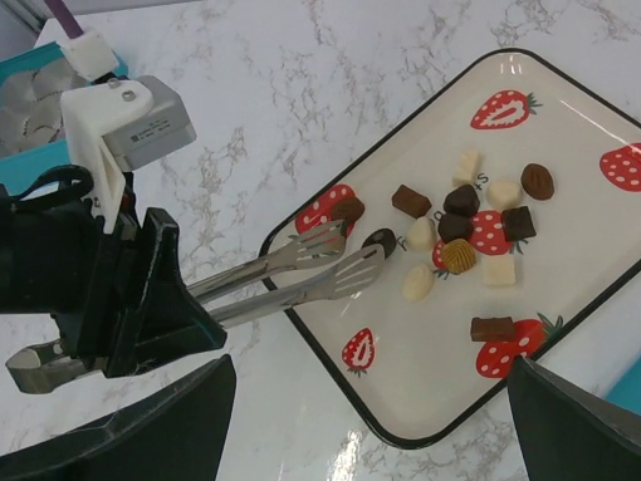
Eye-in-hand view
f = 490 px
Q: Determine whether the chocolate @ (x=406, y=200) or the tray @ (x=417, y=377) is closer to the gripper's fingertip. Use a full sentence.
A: In the comparison of the chocolate @ (x=406, y=200) and the tray @ (x=417, y=377), the gripper's nearest is the tray.
